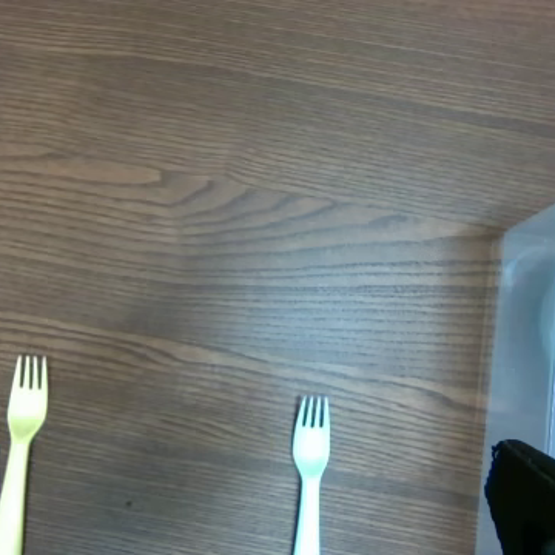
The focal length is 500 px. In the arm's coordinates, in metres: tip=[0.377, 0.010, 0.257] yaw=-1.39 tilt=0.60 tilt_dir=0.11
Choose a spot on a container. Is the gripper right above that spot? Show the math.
Container: pixel (541, 410)
Spot straight below the gripper: (226, 379)
Error right in the picture ≈ 0.177 m
Error up in the picture ≈ -0.012 m
Picture right, in the arm's axes = (cos(yaw), sin(yaw)) = (cos(-1.39), sin(-1.39)) = (0.180, -0.984)
Picture up, in the arm's axes = (-sin(yaw), cos(yaw)) = (0.984, 0.180)
Move = error right × picture right + error up × picture up = 0.177 × (0.180, -0.984) + (-0.012) × (0.984, 0.180) = (0.020, -0.176) m
New position = tip + move = (0.377, 0.010) + (0.020, -0.176) = (0.397, -0.166) m
Length of the move = √(0.020² + (-0.176)²) = 0.177 m
Lined up (within 0.02 m)? 0.177 ≥ 0.02, so no
